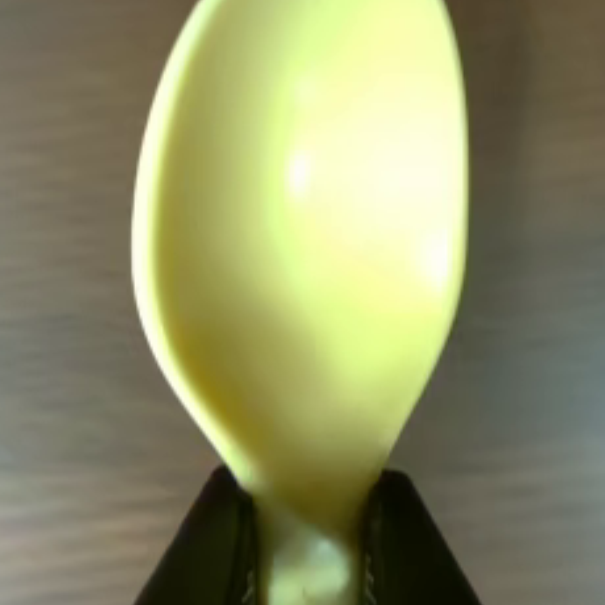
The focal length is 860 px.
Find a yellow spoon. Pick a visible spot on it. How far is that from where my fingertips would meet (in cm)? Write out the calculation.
Where the fingertips would meet: at (306, 507), depth ≈ 9.5 cm
Yellow spoon: at (301, 182), depth ≈ 8.3 cm
Ahead = object depth - fingertip depth = 8.3 - 9.5 = -1.2 cm
Right of the fingertips ≈ 0.0 cm
Down from the fingertips ≈ -3.6 cm
Straight-line distance = √(ahead² + right² + down²) = √((-1.2)² + 0.0² + (-3.6)²) = 3.8 cm
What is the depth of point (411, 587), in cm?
6.6
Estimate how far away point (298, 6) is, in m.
0.080
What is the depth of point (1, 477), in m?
0.108
